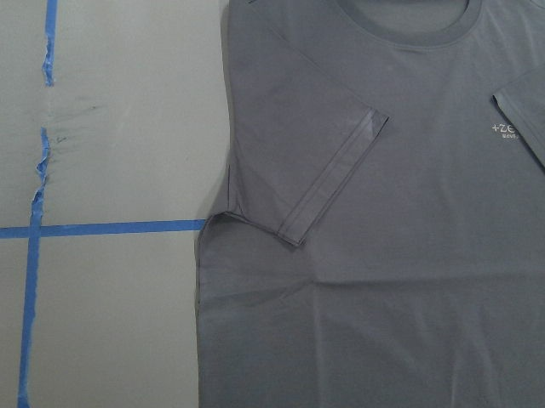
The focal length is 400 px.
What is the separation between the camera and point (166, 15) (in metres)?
0.42

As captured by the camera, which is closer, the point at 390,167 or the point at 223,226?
the point at 223,226

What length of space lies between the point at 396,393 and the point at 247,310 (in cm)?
15.3

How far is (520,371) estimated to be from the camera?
371 millimetres

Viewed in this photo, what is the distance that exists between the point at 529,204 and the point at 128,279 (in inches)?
16.02

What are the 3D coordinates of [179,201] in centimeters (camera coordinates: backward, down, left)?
(-37.6, -0.4, 8.9)

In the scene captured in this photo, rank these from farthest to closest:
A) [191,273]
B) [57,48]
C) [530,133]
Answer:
[530,133] > [57,48] > [191,273]

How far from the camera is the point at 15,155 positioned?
0.37 m

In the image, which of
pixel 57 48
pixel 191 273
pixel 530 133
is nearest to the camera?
pixel 191 273

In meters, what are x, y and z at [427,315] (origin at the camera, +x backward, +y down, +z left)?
(-0.374, 0.104, -0.146)

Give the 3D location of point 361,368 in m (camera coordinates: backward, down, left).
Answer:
(-0.358, 0.147, -0.080)

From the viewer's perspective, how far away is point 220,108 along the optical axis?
15.83 inches

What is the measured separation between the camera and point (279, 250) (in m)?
0.37

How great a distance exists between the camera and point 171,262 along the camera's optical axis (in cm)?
36.2

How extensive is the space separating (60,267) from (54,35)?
0.775 ft

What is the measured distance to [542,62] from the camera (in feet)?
1.50

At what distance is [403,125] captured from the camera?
41.8 centimetres

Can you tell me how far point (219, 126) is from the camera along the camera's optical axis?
1.305ft

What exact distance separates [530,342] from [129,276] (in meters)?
0.38

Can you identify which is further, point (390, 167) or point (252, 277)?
point (390, 167)

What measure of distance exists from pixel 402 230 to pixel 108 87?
0.32m

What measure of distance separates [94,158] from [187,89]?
11.4cm

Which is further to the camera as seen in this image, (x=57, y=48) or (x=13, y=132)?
(x=57, y=48)
